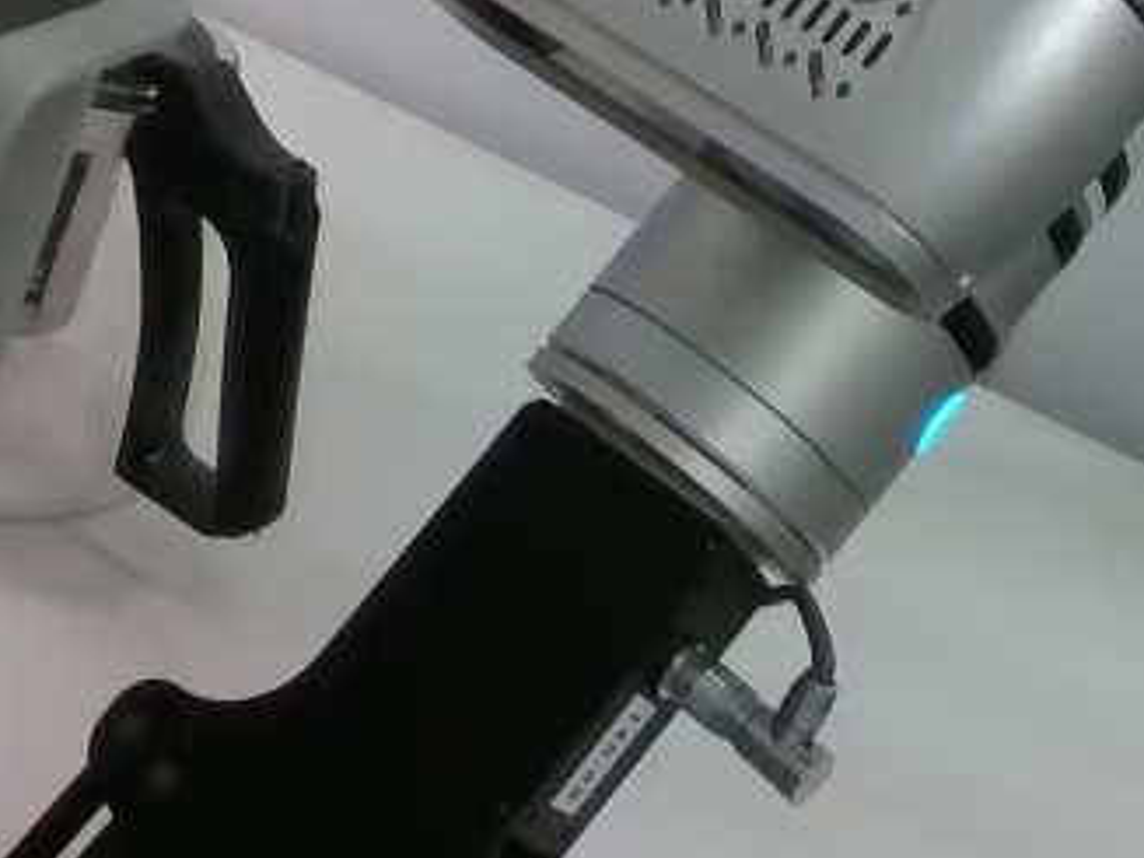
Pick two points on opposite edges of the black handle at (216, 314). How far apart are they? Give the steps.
Physical size ≈ 11.4 cm
Edges: (215, 534), (219, 54)
Size in pixels = sqrt((219 - 215)^2 + (534 - 54)^2) = 480 px
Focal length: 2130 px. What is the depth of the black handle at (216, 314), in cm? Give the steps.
Depth = focal length * physical size / size in pixels = 2130 * 11.4 / 480 = 50.6 cm
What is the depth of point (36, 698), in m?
0.47
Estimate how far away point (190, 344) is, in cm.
51.7
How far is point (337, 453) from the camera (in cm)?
61.7
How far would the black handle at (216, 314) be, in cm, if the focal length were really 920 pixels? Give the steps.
Depth = focal length * physical size / size in pixels = 920 * 11.4 / 480 = 21.9 cm
